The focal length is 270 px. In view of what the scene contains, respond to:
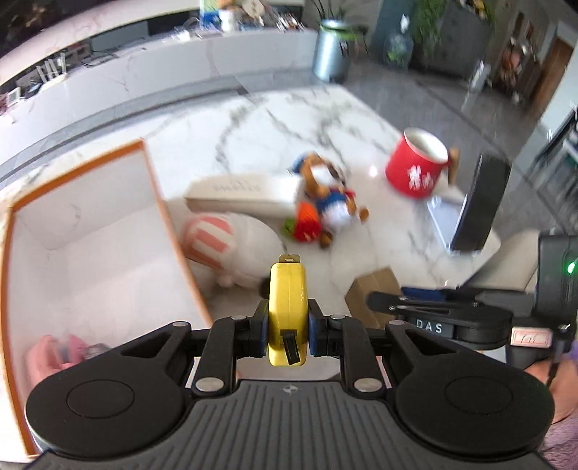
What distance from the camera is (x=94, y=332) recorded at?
25.3 centimetres

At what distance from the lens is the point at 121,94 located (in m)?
1.238

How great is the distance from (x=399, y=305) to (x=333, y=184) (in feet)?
0.657

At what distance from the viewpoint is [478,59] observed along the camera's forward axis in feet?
7.018

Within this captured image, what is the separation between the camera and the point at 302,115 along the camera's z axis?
21.51 inches

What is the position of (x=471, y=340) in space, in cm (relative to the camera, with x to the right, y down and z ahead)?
(12.0, 6.5, 14.1)

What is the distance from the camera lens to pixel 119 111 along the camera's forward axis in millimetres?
1250

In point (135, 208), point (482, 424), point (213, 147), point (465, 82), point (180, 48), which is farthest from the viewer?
point (465, 82)

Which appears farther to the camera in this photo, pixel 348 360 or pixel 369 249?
pixel 369 249

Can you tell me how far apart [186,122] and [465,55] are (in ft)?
10.750

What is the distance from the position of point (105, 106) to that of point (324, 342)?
6.065 feet

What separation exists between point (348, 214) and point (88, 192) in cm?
34.3

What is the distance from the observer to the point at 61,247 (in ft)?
0.990

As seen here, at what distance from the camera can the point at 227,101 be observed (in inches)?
21.98

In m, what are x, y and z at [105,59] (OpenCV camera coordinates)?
(-1.137, -1.120, 1.071)

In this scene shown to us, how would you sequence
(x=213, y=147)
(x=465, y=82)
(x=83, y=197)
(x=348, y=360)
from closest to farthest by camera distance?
(x=348, y=360)
(x=83, y=197)
(x=213, y=147)
(x=465, y=82)

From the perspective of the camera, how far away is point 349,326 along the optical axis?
3.73 inches

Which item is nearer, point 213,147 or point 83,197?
point 83,197

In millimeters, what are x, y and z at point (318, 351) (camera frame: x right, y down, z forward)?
(11, 43, 101)

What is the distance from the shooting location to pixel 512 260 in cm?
43.5

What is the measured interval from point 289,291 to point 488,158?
1.099ft

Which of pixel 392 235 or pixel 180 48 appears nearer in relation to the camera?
pixel 392 235

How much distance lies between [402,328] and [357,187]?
0.373m
